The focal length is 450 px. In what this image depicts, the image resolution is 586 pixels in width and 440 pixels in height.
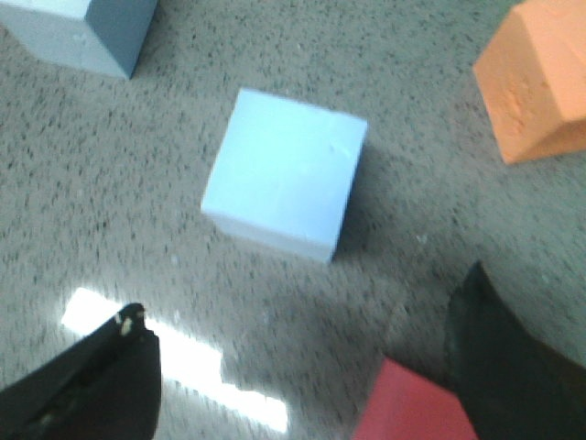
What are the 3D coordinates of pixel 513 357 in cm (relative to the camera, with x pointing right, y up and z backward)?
(4.1, -2.8, -8.4)

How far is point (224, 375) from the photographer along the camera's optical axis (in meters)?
0.236

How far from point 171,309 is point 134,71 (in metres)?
0.145

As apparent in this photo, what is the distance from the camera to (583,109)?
20.2 cm

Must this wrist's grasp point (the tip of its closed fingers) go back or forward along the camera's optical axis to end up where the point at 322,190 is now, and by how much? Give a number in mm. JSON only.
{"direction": "forward", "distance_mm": 81}

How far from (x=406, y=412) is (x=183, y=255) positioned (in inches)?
5.48

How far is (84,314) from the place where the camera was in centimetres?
24.5

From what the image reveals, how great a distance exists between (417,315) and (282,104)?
130 millimetres

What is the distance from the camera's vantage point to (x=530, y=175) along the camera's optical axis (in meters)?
0.257

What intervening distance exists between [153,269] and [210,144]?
7.8 centimetres

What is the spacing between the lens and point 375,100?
270 mm

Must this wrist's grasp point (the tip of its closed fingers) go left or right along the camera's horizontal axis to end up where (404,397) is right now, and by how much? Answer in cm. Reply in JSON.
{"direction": "right", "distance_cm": 4.1}

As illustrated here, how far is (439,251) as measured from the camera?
0.813 feet

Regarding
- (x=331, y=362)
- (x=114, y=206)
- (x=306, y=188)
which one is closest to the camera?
(x=306, y=188)

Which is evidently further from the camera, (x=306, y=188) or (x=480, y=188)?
(x=480, y=188)

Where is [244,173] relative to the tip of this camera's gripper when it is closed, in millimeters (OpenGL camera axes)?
(-23, 48, -83)

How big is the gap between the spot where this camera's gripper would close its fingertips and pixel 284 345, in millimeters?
128

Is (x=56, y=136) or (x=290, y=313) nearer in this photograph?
(x=290, y=313)

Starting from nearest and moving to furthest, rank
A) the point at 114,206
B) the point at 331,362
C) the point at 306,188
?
the point at 306,188 < the point at 331,362 < the point at 114,206

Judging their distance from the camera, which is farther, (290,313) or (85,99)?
(85,99)

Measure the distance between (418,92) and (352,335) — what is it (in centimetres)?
14.6

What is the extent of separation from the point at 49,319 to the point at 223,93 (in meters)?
0.159

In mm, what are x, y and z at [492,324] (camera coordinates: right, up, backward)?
(42, -24, -95)

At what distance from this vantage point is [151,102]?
0.891 ft

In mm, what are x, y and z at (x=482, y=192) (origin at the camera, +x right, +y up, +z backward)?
(108, 10, -255)

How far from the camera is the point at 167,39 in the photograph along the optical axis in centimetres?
28.2

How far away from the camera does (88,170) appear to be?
26.3cm
